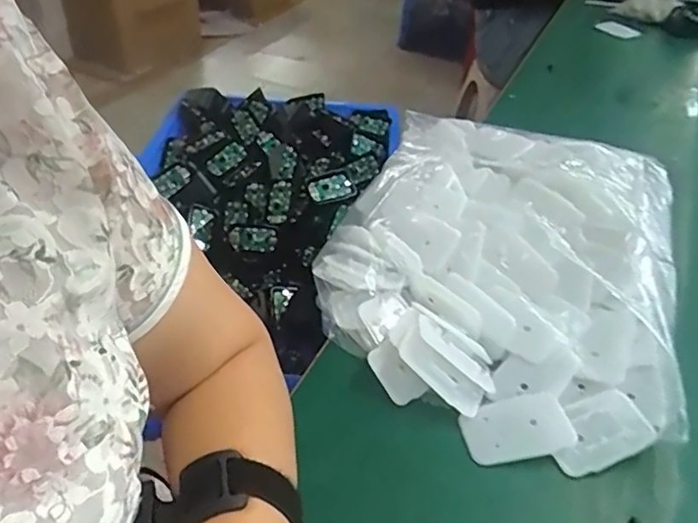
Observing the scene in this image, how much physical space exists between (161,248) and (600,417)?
1.022 ft

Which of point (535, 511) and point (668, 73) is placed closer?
point (535, 511)

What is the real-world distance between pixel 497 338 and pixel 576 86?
81.0 cm

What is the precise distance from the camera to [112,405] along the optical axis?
205 millimetres

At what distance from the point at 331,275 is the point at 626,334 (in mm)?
225

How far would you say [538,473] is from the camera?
1.255ft

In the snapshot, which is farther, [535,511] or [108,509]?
[535,511]

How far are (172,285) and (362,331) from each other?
203 millimetres

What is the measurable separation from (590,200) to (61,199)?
0.423 metres

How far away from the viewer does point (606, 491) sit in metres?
0.374

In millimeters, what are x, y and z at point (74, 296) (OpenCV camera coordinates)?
(-96, 12, 196)

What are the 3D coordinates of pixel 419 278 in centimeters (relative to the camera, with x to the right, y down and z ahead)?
(5.6, 1.3, 46.6)

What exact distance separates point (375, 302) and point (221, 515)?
23.5 cm

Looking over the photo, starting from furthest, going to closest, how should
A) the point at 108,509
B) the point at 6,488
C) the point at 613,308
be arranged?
the point at 613,308, the point at 108,509, the point at 6,488

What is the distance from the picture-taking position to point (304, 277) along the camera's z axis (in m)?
0.793

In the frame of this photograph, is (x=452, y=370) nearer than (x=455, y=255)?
Yes

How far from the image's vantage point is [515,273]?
1.593ft

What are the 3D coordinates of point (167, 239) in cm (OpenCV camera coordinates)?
(-8.8, -1.1, 27.5)

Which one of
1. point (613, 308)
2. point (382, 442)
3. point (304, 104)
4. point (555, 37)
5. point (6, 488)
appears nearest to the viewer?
point (6, 488)

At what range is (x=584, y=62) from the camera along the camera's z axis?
1.063 meters

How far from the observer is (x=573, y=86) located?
3.628 ft

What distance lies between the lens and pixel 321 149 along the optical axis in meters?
0.882

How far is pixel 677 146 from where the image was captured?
2.560 ft
